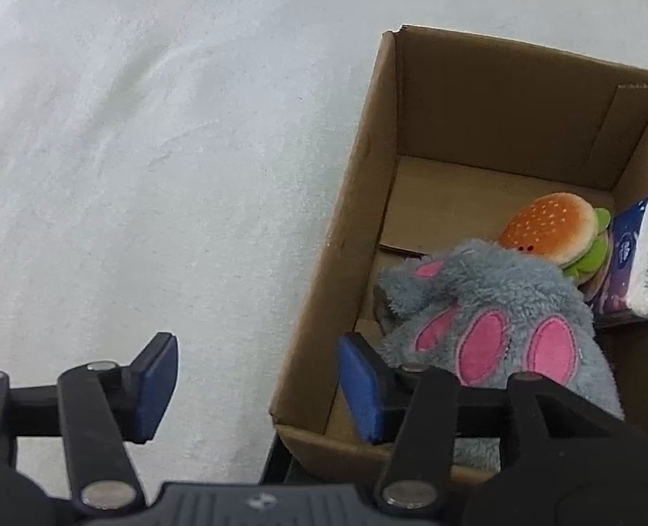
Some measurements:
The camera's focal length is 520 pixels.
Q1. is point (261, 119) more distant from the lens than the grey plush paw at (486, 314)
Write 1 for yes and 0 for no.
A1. 1

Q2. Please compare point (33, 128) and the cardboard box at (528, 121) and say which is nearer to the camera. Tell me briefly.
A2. The cardboard box at (528, 121), it seems.

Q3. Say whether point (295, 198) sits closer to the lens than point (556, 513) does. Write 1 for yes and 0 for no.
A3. 0

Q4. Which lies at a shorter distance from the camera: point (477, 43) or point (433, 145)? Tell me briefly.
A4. Point (477, 43).

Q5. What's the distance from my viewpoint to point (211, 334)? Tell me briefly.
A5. It's about 28.0 centimetres away.

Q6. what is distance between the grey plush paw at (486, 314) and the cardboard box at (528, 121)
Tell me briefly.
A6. They're about 12.9 centimetres apart.

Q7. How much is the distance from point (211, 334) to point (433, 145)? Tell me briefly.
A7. roughly 16.7 centimetres

